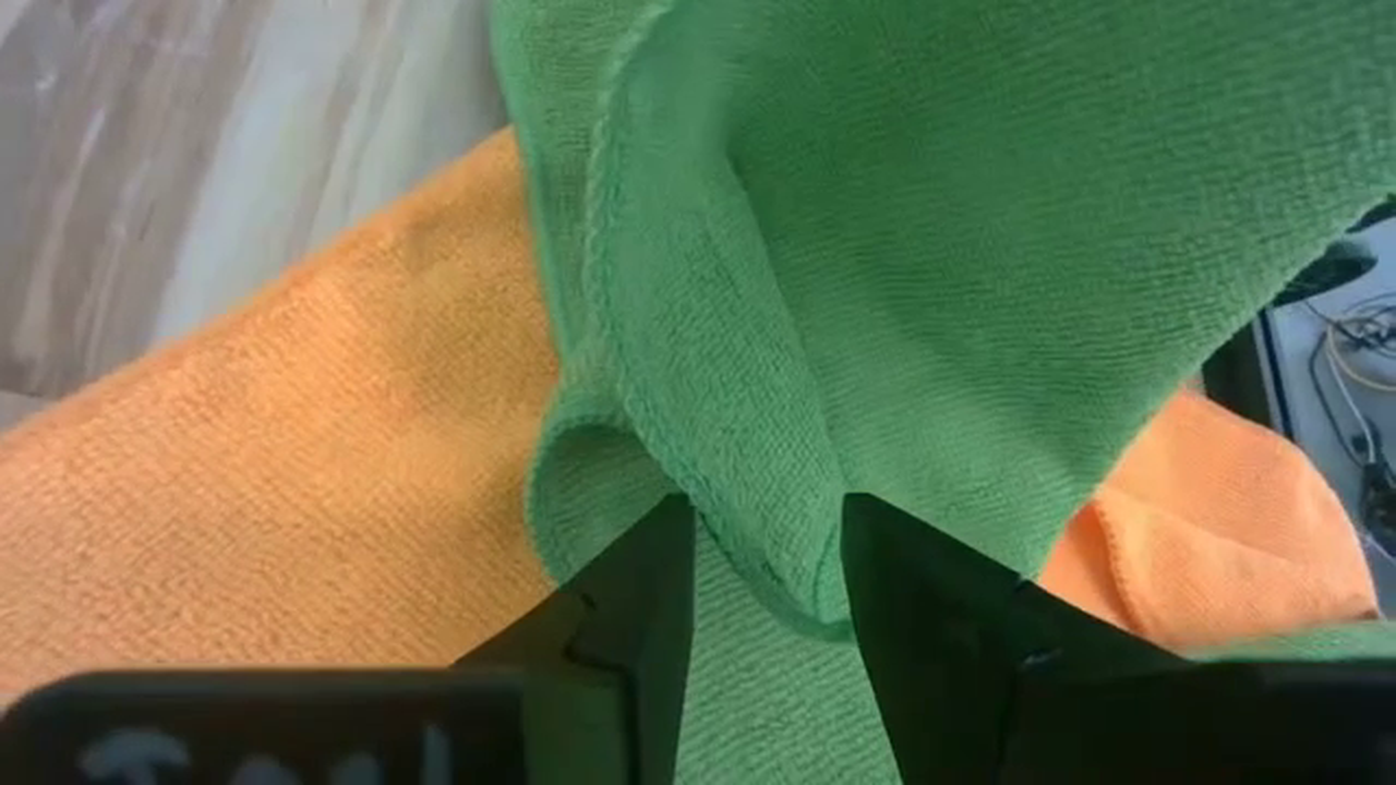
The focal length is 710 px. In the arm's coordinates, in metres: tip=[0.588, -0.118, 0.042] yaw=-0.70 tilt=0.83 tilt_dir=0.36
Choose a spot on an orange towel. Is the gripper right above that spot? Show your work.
Orange towel: at (265, 491)
Where the gripper would land: (750, 521)
Offset right in the image ≈ -0.071 m
Offset up in the image ≈ 0.005 m
Image right, in the arm's axes = (cos(yaw), sin(yaw)) = (cos(-0.70), sin(-0.70)) = (0.765, -0.644)
Image up, in the arm's axes = (-sin(yaw), cos(yaw)) = (0.644, 0.765)
Move = offset right × image right + offset up × image up = -0.071 × (0.765, -0.644) + 0.005 × (0.644, 0.765) = (-0.051, 0.050) m
Target = tip + move = (0.588, -0.118) + (-0.051, 0.050) = (0.537, -0.068) m
Length of the move = √((-0.051)² + 0.050²) = 0.071 m
Lined up (within 0.02 m)? 0.071 ≥ 0.02, so no
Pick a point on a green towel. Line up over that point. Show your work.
Green towel: at (923, 216)
Where the gripper would land: (750, 521)
Offset right in the image ≈ 0.030 m
Offset up in the image ≈ 0.057 m
Image right, in the arm's axes = (cos(yaw), sin(yaw)) = (cos(-0.70), sin(-0.70)) = (0.765, -0.644)
Image up, in the arm's axes = (-sin(yaw), cos(yaw)) = (0.644, 0.765)
Move = offset right × image right + offset up × image up = 0.030 × (0.765, -0.644) + 0.057 × (0.644, 0.765) = (0.060, 0.024) m
Target = tip + move = (0.588, -0.118) + (0.060, 0.024) = (0.648, -0.094) m
Length of the move = √(0.060² + 0.024²) = 0.065 m
Lined up before the move (within 0.02 m)? 0.065 ≥ 0.02, so no
